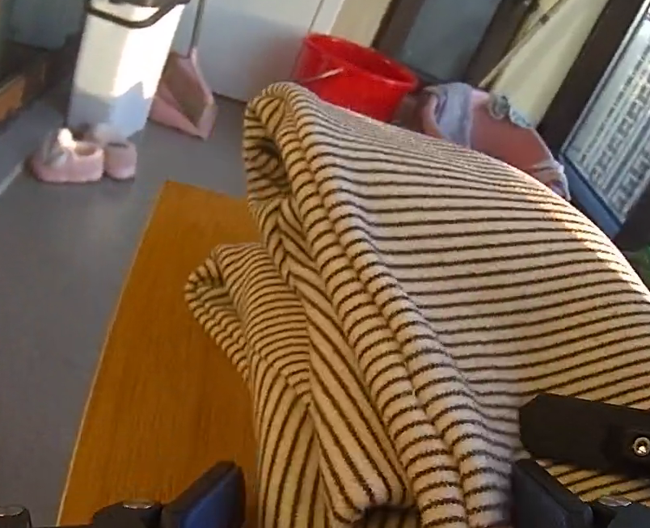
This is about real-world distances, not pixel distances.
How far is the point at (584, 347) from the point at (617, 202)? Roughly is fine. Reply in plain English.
Straight-line distance, the point at (584, 347) to the point at (617, 202): 161 centimetres.
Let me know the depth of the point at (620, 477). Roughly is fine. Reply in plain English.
The point at (620, 477) lies at roughly 14 centimetres from the camera.
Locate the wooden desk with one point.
(154, 377)
